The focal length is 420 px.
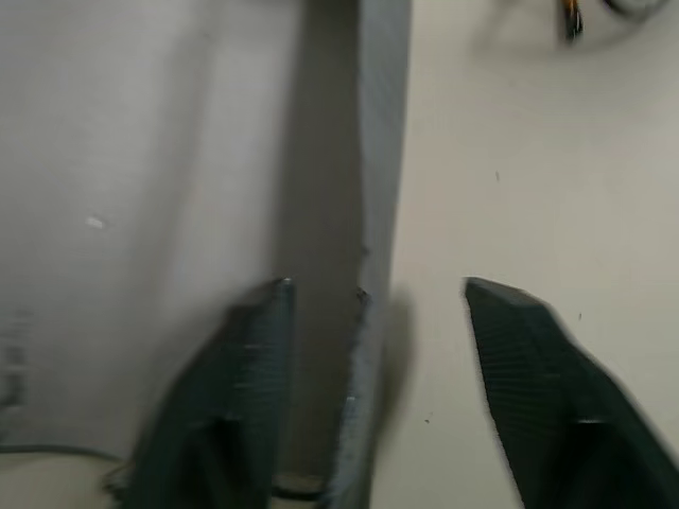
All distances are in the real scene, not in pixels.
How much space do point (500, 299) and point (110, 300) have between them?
0.099 meters

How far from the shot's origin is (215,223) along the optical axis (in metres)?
0.123

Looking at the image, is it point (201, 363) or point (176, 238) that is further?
point (176, 238)

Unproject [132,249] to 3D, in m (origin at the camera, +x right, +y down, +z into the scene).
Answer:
(-0.059, -0.002, 0.119)

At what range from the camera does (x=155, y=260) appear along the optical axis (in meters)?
0.119

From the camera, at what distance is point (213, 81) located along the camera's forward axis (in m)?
0.138

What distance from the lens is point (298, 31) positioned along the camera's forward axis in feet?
0.467

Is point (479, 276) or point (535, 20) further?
point (535, 20)

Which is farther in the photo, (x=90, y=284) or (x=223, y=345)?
(x=90, y=284)

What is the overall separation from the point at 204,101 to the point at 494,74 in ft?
0.323

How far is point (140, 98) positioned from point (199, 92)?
0.019 metres

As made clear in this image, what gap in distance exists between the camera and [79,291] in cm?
11.3

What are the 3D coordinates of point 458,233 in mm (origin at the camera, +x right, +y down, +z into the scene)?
(35, -6, 123)

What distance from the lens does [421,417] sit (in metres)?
0.106

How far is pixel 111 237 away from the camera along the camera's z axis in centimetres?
12.0

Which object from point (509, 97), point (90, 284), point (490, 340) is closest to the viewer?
point (490, 340)

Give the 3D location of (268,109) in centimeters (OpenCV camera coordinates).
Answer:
(-2.3, -4.7, 13.5)

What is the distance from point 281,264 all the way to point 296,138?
0.042 metres

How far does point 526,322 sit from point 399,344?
0.043m

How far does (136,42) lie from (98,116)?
30 millimetres

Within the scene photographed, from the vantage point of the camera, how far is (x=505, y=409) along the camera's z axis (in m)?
0.079

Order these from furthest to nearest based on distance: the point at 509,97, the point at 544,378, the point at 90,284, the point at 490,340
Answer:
the point at 509,97 > the point at 90,284 > the point at 490,340 > the point at 544,378

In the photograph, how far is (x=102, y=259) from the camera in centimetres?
11.7
